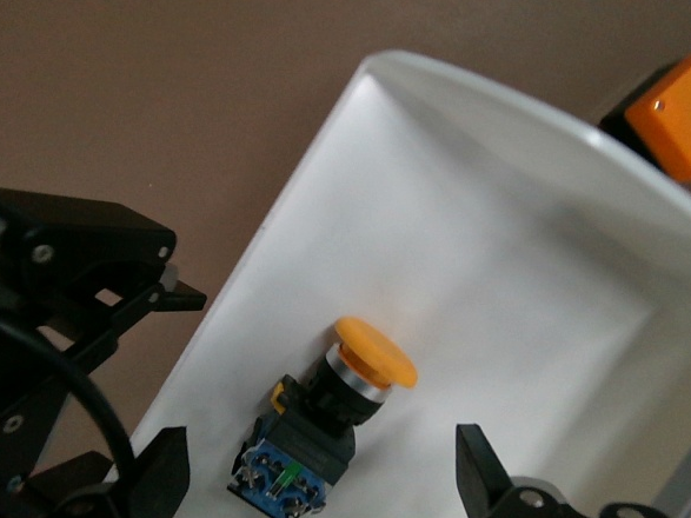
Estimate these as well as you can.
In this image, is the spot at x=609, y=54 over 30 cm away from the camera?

yes

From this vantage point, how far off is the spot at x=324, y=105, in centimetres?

39 cm

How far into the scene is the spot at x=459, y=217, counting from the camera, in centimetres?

21 cm

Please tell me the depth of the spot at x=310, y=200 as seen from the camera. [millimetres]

195 mm

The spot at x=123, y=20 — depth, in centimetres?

38 cm

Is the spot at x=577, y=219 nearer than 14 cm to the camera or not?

no

